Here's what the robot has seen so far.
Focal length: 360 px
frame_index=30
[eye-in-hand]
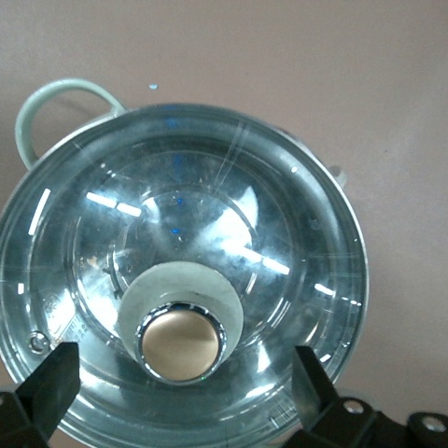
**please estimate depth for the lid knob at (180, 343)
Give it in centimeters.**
17.1 cm

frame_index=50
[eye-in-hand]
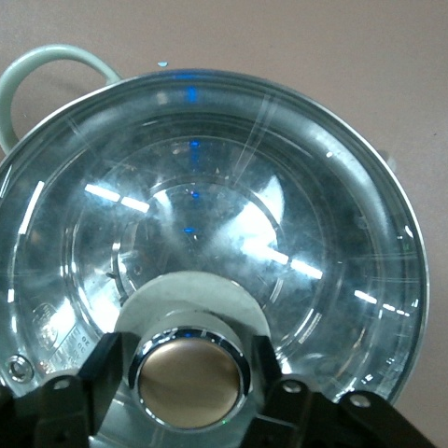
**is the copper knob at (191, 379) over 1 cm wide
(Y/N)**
Y

